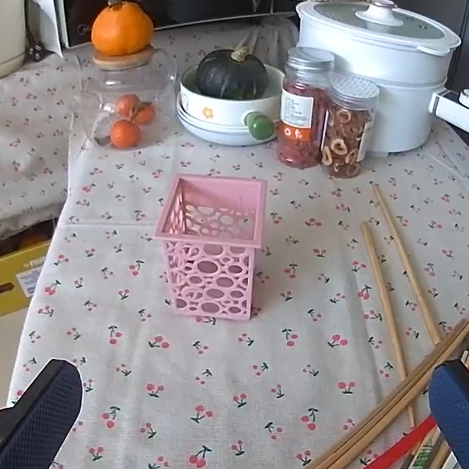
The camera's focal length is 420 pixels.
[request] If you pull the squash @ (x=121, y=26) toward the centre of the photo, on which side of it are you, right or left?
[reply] right
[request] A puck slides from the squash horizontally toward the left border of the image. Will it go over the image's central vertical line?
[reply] no
